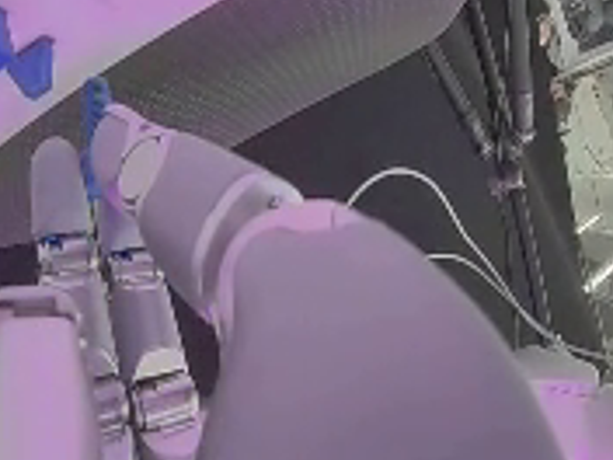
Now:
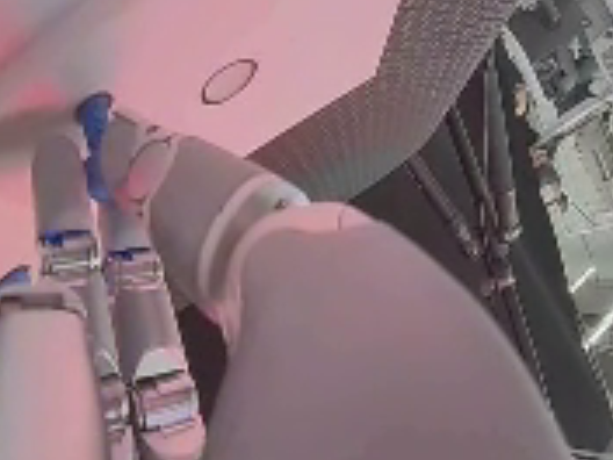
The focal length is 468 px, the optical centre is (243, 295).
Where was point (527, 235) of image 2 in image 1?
[540, 146]
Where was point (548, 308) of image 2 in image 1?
[554, 234]
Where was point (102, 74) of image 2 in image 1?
out of view
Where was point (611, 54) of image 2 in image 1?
out of view
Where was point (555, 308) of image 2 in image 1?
[560, 236]
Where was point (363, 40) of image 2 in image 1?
out of view
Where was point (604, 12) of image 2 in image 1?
out of view
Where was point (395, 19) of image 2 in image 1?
out of view
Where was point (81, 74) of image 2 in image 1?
out of view
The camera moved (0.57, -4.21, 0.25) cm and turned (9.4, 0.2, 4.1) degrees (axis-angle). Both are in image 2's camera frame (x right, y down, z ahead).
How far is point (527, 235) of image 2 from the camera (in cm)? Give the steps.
Same point in image 1: (540, 146)
Lens distortion: too large to triangulate
Depth by eye ≈ 129.6 cm
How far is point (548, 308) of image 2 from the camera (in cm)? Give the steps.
Same point in image 1: (554, 234)
Lens distortion: too large to triangulate
Depth by eye ≈ 128.5 cm
